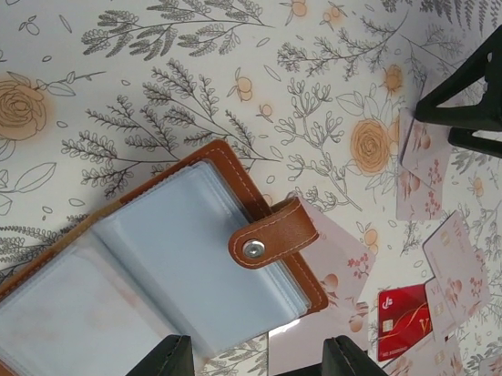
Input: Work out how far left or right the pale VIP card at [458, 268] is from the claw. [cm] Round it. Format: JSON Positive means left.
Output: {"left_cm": -17}
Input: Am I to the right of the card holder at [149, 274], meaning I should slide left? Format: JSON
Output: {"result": true}
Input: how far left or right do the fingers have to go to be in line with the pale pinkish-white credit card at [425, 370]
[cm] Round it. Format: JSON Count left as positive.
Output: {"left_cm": -14}
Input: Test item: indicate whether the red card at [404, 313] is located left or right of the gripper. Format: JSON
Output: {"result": "right"}
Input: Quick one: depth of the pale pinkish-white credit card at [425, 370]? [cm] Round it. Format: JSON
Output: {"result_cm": 32}
